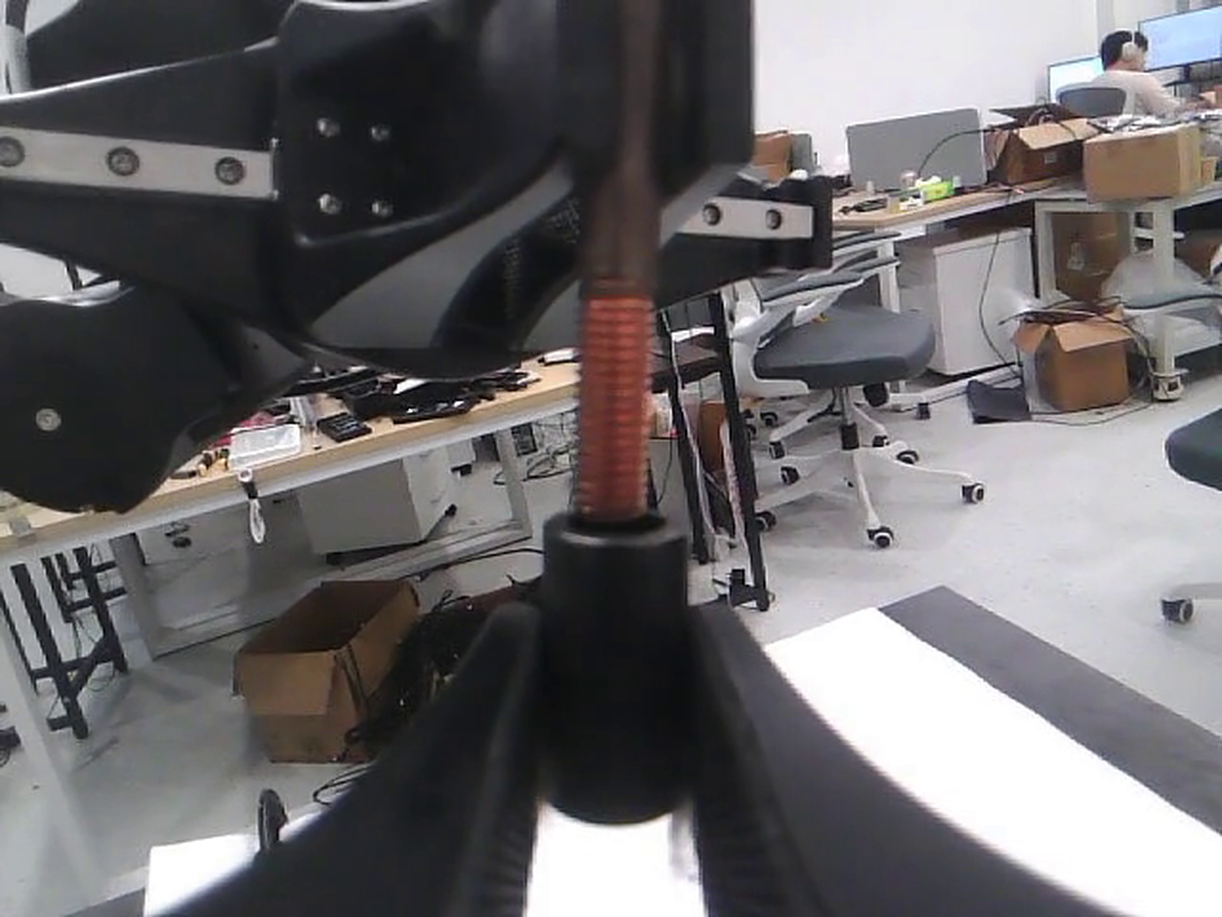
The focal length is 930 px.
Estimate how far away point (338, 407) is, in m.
1.957
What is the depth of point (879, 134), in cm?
381.2
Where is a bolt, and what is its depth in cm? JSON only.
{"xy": [231, 172], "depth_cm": 15.6}
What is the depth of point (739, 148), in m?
0.105
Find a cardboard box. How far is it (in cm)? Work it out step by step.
Pixel: (312, 673)
Edges: (281, 761), (348, 581)
Size in pixels = √((348 − 281)² + (761 − 581)²) = 192 px
Physical size ≈ 41.0 cm
Distance from the camera = focal length × physical size / size in pixels = 930 × 41.0 / 192 = 198.6 cm
